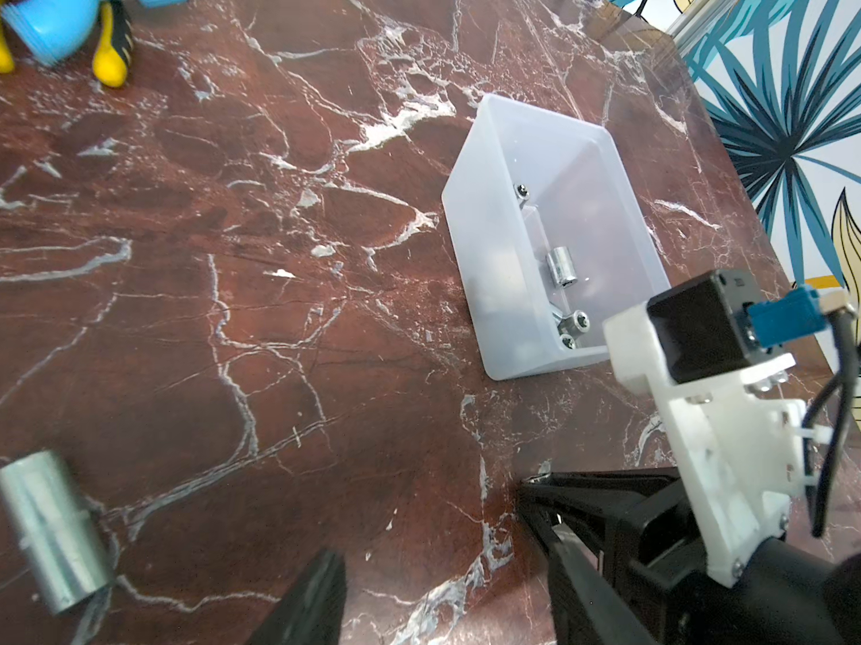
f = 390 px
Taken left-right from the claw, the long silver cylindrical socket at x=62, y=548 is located twelve centimetres to the left.
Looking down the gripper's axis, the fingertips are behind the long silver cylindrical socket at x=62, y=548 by two centimetres.
